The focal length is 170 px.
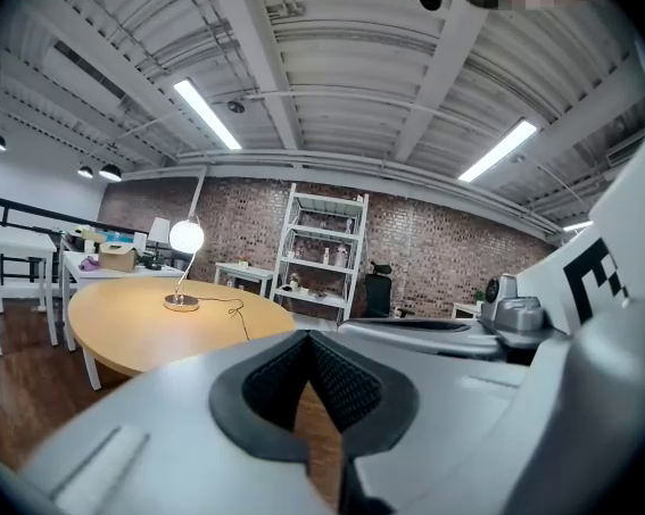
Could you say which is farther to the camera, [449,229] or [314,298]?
[449,229]

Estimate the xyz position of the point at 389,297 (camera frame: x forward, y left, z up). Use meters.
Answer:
(2.248, -0.906, -0.541)

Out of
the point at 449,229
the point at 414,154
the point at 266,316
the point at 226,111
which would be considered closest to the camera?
the point at 266,316

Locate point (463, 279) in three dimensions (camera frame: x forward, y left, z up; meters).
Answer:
(2.546, -2.427, -0.403)

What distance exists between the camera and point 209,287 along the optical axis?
1.01 meters

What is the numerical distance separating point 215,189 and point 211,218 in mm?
616

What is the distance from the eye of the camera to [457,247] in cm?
257.3

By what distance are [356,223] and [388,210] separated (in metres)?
0.59

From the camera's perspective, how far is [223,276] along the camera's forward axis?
9.013ft

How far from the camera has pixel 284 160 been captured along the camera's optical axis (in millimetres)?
2500

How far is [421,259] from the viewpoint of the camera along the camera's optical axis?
102.17 inches

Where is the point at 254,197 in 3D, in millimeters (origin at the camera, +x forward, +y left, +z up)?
(2791, 1209, 1073)

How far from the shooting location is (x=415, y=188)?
2.62 metres

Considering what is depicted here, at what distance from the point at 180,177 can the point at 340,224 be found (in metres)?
3.74

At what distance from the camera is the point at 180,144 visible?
242.6 cm

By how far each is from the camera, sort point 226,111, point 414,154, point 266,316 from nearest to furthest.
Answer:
point 266,316 < point 226,111 < point 414,154

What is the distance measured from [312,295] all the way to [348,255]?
2.968 ft

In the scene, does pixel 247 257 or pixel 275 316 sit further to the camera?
pixel 247 257

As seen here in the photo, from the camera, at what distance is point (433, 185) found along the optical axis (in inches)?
92.44

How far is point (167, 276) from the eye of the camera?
0.97m

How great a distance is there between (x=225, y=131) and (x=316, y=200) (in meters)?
1.45

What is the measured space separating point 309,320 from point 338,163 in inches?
94.25
